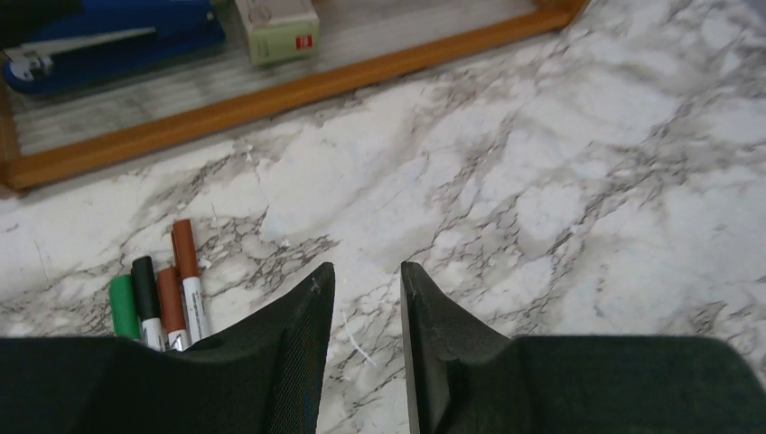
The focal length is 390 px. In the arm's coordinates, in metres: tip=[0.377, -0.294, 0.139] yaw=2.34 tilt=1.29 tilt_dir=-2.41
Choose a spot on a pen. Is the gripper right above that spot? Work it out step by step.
Pen: at (182, 235)
Going straight down, the gripper lands at: (349, 323)
Offset right in the picture ≈ -0.115 m
Offset up in the picture ≈ 0.054 m
Picture right, in the arm's axes = (cos(yaw), sin(yaw)) = (cos(2.34), sin(2.34)) = (-0.696, 0.718)
Picture up, in the arm's axes = (-sin(yaw), cos(yaw)) = (-0.718, -0.696)
Move = offset right · picture right + offset up · picture up = -0.115 · (-0.696, 0.718) + 0.054 · (-0.718, -0.696) = (0.041, -0.120) m
Goal = tip + move = (0.377, -0.294) + (0.041, -0.120) = (0.418, -0.414) m
Distance to move = √(0.041² + (-0.120)²) = 0.127 m
Lined up (within 0.02 m)? 0.127 ≥ 0.02, so no
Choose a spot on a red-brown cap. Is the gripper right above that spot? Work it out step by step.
Red-brown cap: at (168, 289)
Going straight down, the gripper lands at: (349, 323)
Offset right in the picture ≈ -0.116 m
Offset up in the picture ≈ 0.018 m
Picture right, in the arm's axes = (cos(yaw), sin(yaw)) = (cos(2.34), sin(2.34)) = (-0.696, 0.718)
Picture up, in the arm's axes = (-sin(yaw), cos(yaw)) = (-0.718, -0.696)
Move = offset right · picture right + offset up · picture up = -0.116 · (-0.696, 0.718) + 0.018 · (-0.718, -0.696) = (0.068, -0.096) m
Goal = tip + move = (0.377, -0.294) + (0.068, -0.096) = (0.445, -0.390) m
Distance to move = √(0.068² + (-0.096)²) = 0.118 m
Lined up (within 0.02 m)? 0.118 ≥ 0.02, so no
